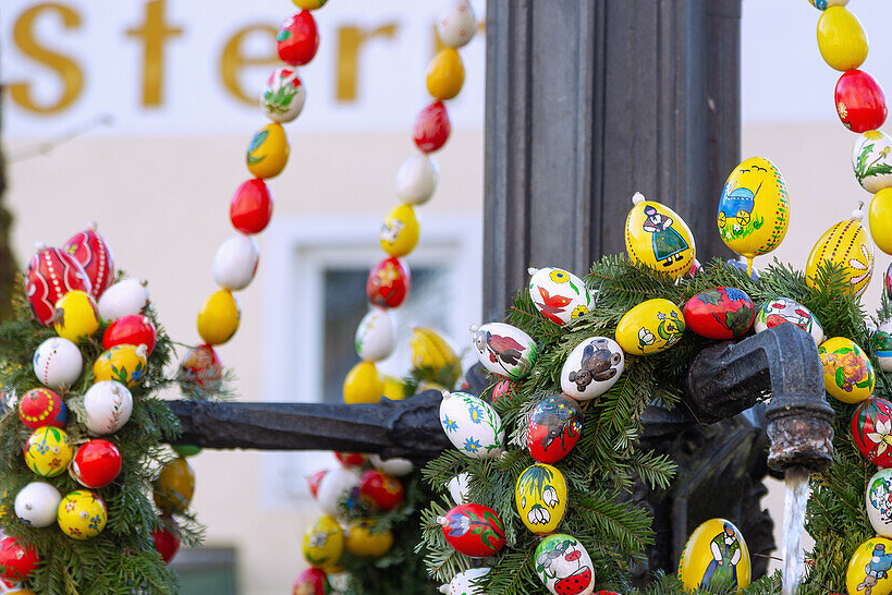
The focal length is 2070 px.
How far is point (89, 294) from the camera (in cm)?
214.2
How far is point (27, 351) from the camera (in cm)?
212.8
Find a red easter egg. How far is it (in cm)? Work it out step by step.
Position in the image: (52, 281)
Opposite edges: (36, 316), (66, 253)
Span in pixels = sqrt((66 - 36)**2 + (316 - 253)**2) = 70 px
Physical span ~ 7.2 cm
Distance = focal length * physical span / span in pixels = 2070 * 7.2 / 70 = 212.9 cm
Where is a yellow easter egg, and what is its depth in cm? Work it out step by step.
Position in the image: (754, 207)
Opposite edges: (747, 257), (758, 158)
Span in pixels = sqrt((758 - 747)**2 + (257 - 158)**2) = 100 px
Physical span ~ 8.9 cm
Distance = focal length * physical span / span in pixels = 2070 * 8.9 / 100 = 184.2 cm
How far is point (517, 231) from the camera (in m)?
2.071
